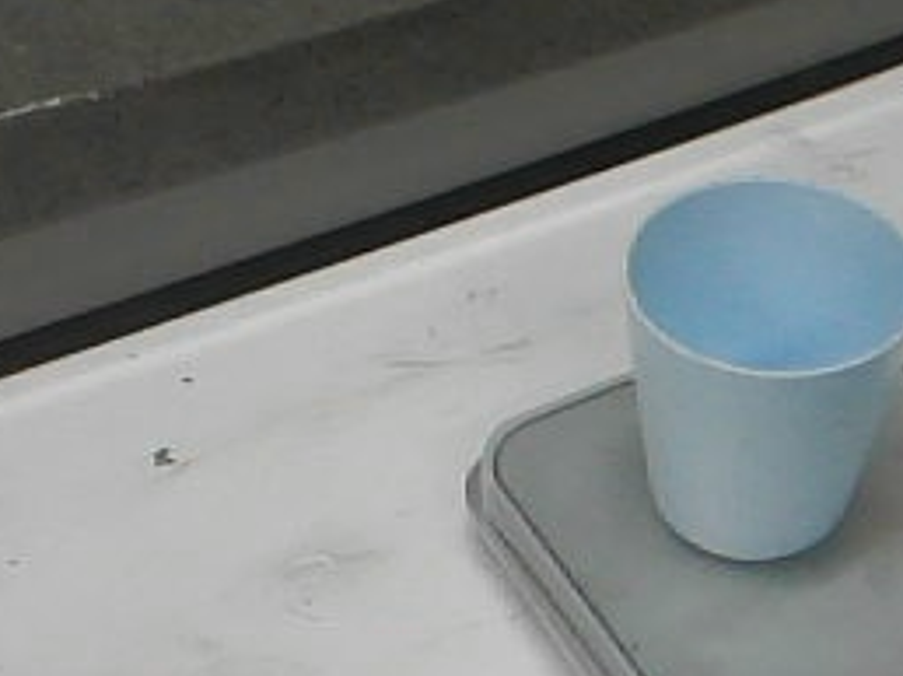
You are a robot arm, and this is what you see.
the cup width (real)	6.4cm
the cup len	10.0cm
